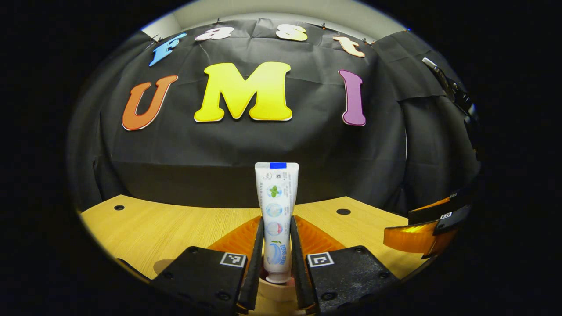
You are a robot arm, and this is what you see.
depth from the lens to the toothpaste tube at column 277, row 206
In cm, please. 12.1 cm
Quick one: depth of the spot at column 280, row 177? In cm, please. 12.2 cm
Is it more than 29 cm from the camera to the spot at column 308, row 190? yes
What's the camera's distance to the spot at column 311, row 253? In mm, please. 74 mm
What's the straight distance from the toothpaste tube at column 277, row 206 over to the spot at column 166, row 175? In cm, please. 45.6 cm
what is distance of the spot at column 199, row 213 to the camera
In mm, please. 352 mm
